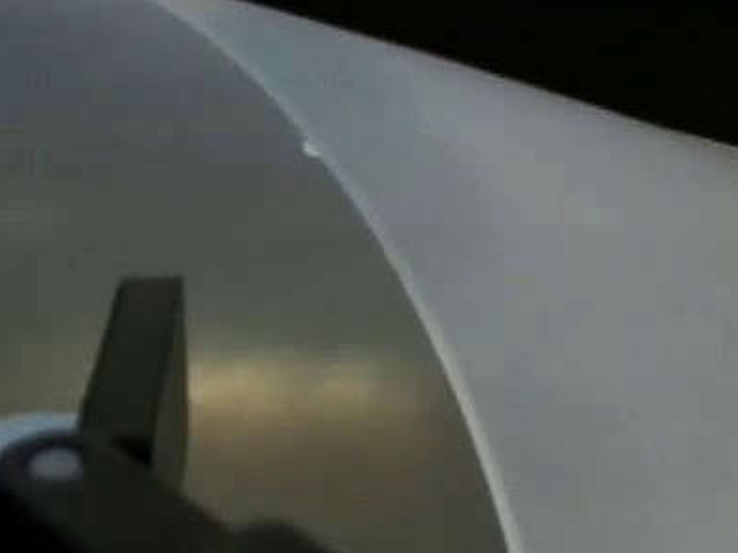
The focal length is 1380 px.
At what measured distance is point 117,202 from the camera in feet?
0.981

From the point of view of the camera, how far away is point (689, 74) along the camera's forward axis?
0.541 m

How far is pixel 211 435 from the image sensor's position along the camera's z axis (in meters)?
0.330

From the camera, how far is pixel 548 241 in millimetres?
227

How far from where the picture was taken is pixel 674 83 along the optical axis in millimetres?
534

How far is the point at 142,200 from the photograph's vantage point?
29.7 centimetres

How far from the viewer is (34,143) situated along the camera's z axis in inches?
11.48

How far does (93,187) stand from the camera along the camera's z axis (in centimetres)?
29.7

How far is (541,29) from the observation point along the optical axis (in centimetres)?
48.1
